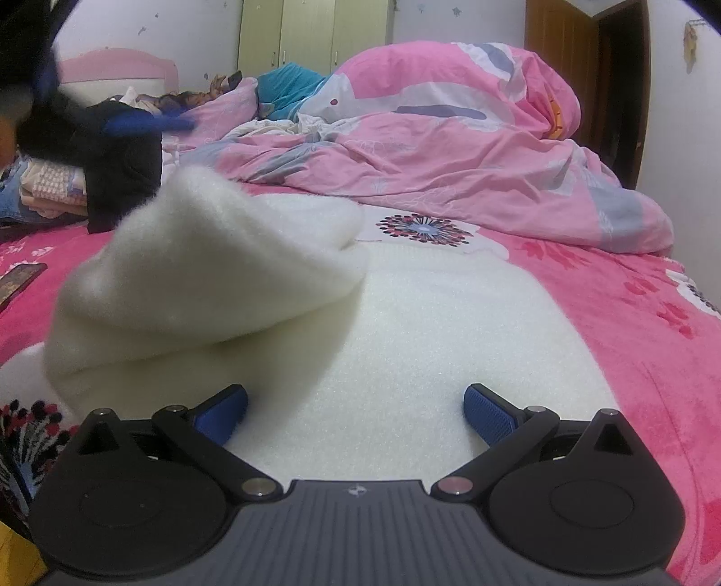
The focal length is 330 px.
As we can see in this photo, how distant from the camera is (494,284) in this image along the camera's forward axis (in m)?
0.223

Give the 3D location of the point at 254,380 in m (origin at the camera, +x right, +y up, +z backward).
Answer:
(-0.044, -0.030, -0.137)

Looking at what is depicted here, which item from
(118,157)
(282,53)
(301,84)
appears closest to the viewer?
(118,157)

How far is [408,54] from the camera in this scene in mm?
733

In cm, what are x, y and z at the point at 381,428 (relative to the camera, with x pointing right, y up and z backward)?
(0.9, -4.5, -12.2)

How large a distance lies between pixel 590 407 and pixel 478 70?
895mm

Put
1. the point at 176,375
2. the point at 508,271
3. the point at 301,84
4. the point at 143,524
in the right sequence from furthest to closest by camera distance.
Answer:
the point at 301,84 → the point at 508,271 → the point at 176,375 → the point at 143,524

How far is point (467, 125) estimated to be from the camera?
0.589 metres

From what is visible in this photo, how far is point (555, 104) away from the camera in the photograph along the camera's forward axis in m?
0.702

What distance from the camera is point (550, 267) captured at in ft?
1.310

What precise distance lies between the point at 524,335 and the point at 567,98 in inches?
39.11

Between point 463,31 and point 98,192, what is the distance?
2586 mm

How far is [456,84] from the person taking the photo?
69.7cm

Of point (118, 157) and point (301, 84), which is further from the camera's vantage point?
point (301, 84)

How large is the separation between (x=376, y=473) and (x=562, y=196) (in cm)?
61.3

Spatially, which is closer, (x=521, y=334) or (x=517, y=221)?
(x=521, y=334)

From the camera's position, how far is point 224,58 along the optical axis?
1.676 meters

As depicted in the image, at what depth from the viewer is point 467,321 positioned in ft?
0.596

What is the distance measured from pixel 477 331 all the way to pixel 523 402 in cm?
5.3

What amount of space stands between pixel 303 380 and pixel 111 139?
0.593 meters

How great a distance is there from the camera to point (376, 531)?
0.045 metres

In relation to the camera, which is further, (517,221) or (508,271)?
(517,221)

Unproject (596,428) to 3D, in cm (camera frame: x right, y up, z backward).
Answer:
(6.2, -3.1, -6.7)
